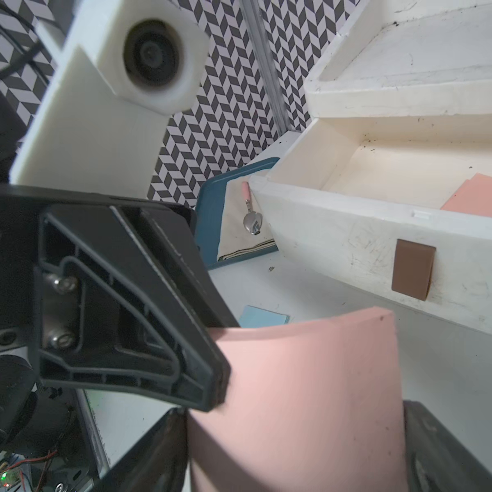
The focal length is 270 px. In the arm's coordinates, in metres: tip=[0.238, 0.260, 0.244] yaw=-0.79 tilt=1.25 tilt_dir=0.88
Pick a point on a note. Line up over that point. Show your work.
Note: at (309, 383)
Where the gripper would land: (278, 413)
Error right in the image: about 0.016 m
Error up in the image: about -0.003 m
Image right, in the arm's axes = (cos(yaw), sin(yaw)) = (cos(-0.79), sin(-0.79)) = (0.704, -0.710)
Image up, in the arm's axes = (-sin(yaw), cos(yaw)) = (0.710, 0.704)
Move = error right * image right + error up * image up = 0.016 * (0.704, -0.710) + (-0.003) * (0.710, 0.704) = (0.009, -0.013) m
Goal = tip + move = (0.238, 0.260) + (0.009, -0.013) = (0.247, 0.247) m
Length of the move = sqrt(0.009^2 + (-0.013)^2) = 0.016 m
Lined up already (within 0.02 m)? 0.016 < 0.02, so yes
